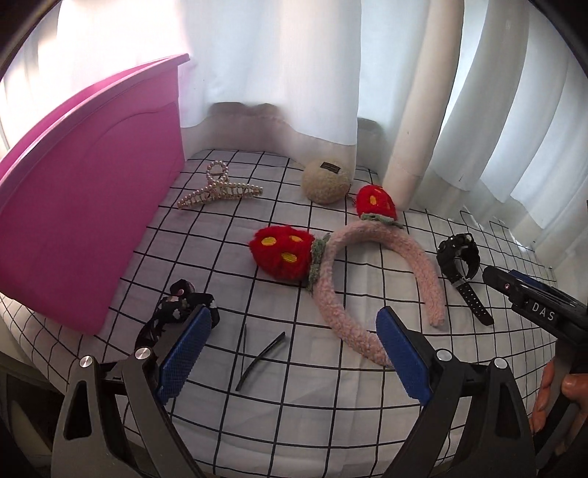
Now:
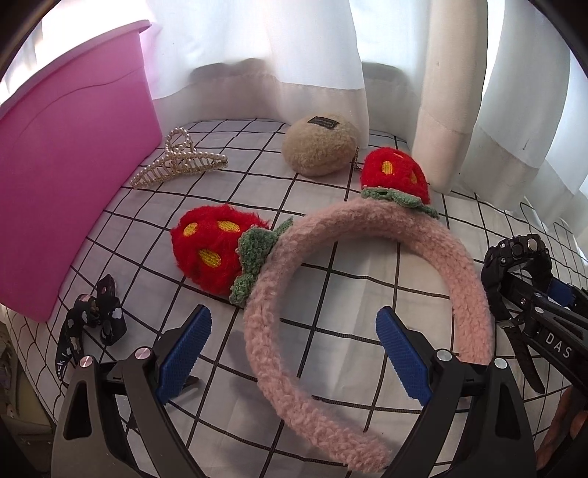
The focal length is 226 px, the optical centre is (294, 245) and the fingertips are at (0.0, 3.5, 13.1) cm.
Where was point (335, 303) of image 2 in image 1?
[353, 279]
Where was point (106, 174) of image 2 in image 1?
[147, 195]
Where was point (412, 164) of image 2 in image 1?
[387, 197]
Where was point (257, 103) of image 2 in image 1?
[266, 140]
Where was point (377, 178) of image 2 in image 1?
[368, 207]
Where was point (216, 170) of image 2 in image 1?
[251, 197]
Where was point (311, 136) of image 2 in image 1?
[325, 179]
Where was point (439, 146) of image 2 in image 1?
[403, 183]
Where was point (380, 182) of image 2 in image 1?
[370, 210]
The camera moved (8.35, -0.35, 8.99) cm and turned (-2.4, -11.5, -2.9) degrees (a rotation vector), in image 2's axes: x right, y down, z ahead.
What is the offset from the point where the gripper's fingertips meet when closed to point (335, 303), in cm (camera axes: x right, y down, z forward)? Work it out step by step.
In image 1: (353, 279)
Lens distortion: small
Corrected for the turn = (353, 279) rotated by (2.4, 11.5, 2.9) degrees = (403, 276)
Disparity in x = 403 − 335 = 68 px
Pixels from centre = 403 − 294 = 109 px
Depth = (focal length × move right − pixels from centre × move ahead) ÷ disparity = (226 × 8.35 − 109 × 8.99) ÷ 68 = (1887.1 − 979.91) ÷ 68 = 907.19 ÷ 68 = 13.3 cm
Right of the camera ≈ 2.5 cm
Down from the camera ≈ 3.6 cm
From the fingertips = (right, down, depth) − fingertips = (2.5, 3.6, 13.3) − (0.0, 3.5, 13.1) = (2.5, 0.1, 0.2) cm
If I closed now, would that point be between the fingertips? maybe
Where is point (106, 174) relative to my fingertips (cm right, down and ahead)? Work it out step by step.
In image 1: (147, 195)
Lens distortion: too large to triangulate
Depth ≈ 18.0 cm
Right of the camera ≈ -21.4 cm
Down from the camera ≈ -8.0 cm
From the fingertips = (right, down, depth) − fingertips = (-21.4, -8.0, 18.0) − (0.0, 3.5, 13.1) = (-21.4, -11.5, 4.9) cm
If I closed now, would that point be between the fingertips? no
